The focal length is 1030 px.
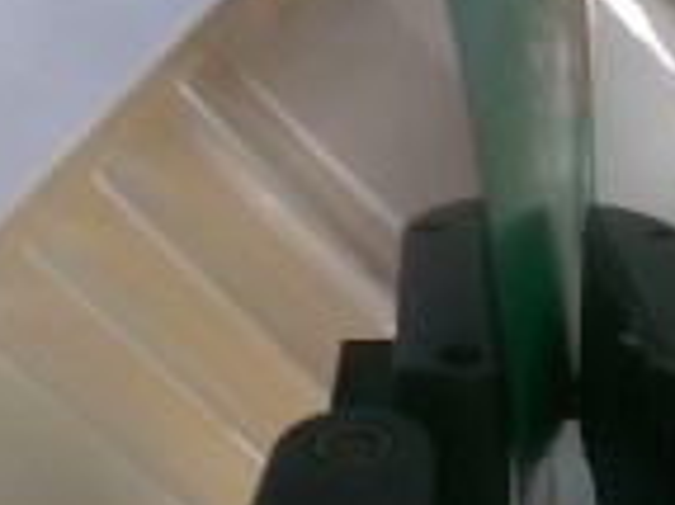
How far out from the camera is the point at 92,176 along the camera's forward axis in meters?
0.27

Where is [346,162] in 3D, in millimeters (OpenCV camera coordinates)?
(3, -26, 296)

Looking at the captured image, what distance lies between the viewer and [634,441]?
8.1 centimetres

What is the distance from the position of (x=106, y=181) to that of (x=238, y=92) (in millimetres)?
45

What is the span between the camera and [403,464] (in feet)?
0.23

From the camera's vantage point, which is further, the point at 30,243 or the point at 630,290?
the point at 30,243

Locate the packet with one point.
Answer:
[512,21]

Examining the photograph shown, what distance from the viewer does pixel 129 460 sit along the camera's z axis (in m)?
0.29

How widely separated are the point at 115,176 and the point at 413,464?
0.710ft

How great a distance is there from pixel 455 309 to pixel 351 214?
0.694 feet

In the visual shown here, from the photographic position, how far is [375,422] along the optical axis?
75 millimetres

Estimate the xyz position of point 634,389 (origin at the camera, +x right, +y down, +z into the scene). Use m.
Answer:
(0.024, 0.011, 0.081)

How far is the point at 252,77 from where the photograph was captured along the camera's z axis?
11.40 inches

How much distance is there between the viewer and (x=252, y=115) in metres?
0.29

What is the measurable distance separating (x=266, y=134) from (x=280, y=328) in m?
0.06

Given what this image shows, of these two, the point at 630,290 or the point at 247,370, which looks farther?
the point at 247,370

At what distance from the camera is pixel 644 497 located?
8.0 centimetres

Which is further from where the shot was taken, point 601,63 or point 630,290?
point 601,63
